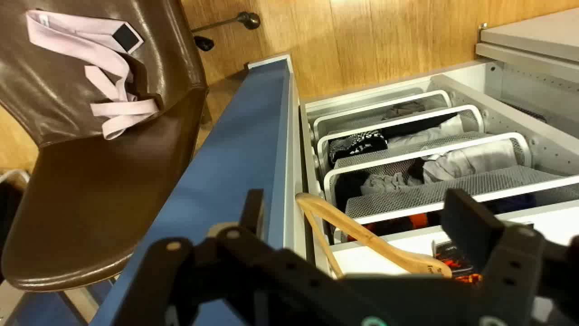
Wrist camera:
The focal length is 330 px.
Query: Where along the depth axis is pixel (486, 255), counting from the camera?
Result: 12.7 cm
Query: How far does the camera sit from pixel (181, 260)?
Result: 10.1 cm
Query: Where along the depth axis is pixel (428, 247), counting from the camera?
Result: 51.5 cm
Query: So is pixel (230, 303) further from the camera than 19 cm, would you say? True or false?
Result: False
